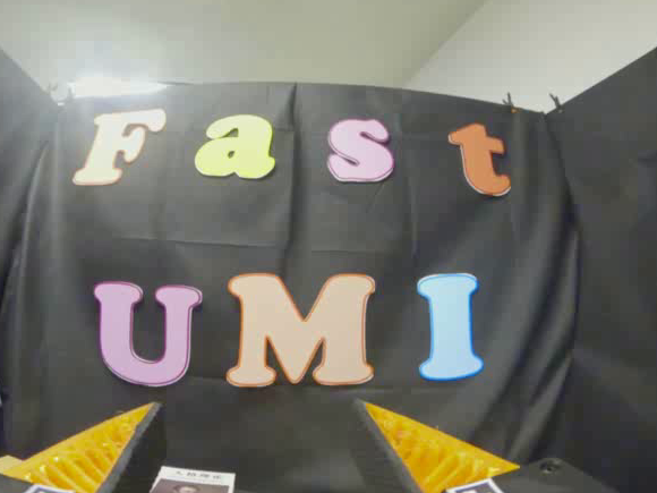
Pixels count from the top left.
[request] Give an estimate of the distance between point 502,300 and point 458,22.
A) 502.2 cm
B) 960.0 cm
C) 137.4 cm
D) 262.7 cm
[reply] D
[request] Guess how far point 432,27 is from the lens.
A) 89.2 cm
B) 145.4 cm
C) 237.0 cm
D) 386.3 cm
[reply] C
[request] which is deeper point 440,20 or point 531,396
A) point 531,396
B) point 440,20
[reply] B
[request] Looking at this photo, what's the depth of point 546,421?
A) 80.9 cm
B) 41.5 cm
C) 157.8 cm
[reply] A
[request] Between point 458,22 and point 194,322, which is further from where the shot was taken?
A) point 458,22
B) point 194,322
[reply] A
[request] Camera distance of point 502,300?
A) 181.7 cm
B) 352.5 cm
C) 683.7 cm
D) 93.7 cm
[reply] D
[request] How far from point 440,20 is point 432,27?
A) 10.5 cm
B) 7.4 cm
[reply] A
